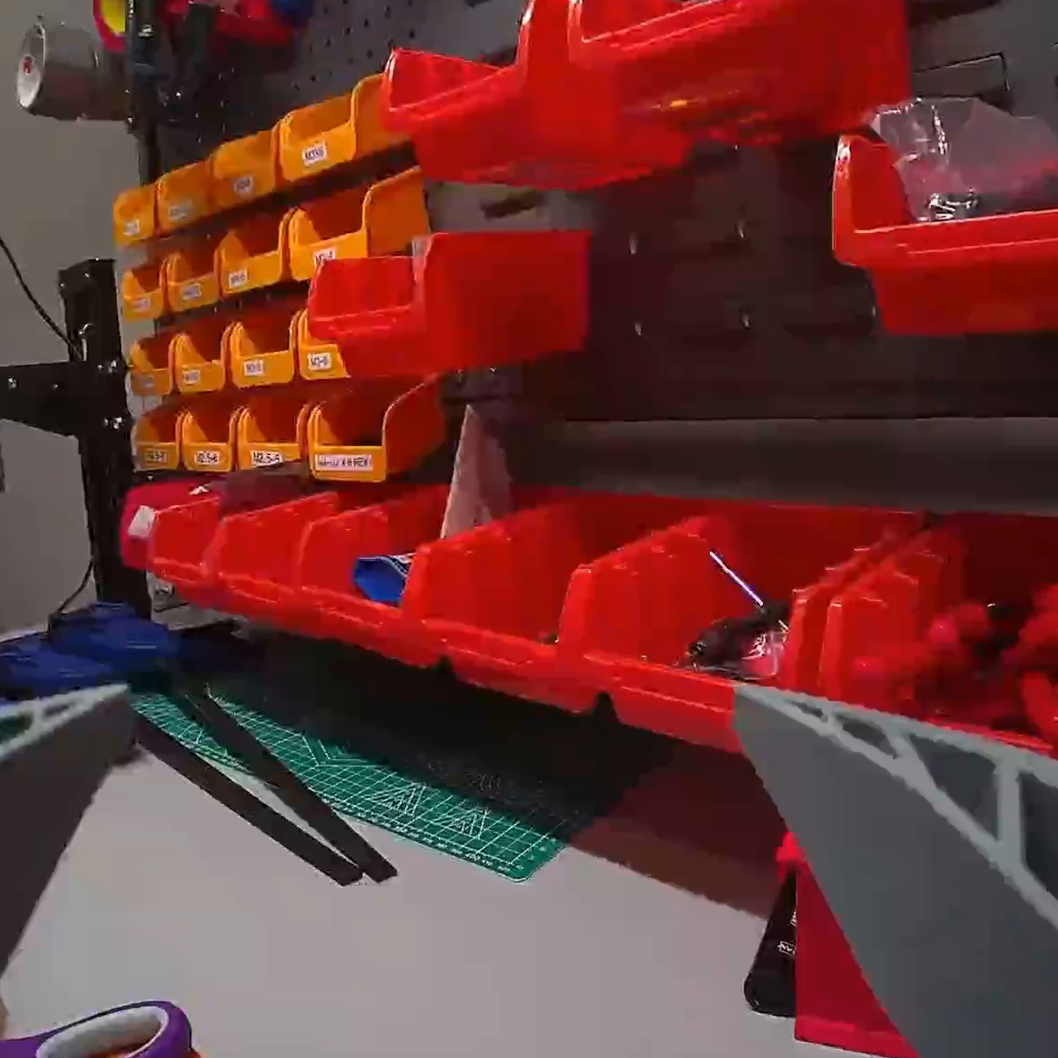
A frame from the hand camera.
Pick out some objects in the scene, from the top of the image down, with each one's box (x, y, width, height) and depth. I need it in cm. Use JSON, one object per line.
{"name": "orange storage bin", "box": [275, 74, 127, 110], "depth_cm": 63.7}
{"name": "orange storage bin", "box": [209, 128, 70, 82], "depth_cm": 71.2}
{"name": "orange storage bin", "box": [286, 170, 142, 111], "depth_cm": 62.4}
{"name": "orange storage bin", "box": [215, 214, 72, 84], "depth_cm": 76.1}
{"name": "red storage bin", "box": [306, 230, 285, 147], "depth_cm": 48.4}
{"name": "orange storage bin", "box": [163, 239, 56, 74], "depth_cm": 83.1}
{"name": "orange storage bin", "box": [225, 306, 76, 84], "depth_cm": 76.4}
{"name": "red storage bin", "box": [297, 486, 152, 181], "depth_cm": 58.7}
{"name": "red storage bin", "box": [402, 494, 299, 217], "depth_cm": 48.6}
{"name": "red storage bin", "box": [562, 503, 355, 247], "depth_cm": 40.0}
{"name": "green cutting mat", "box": [133, 693, 473, 187], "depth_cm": 46.9}

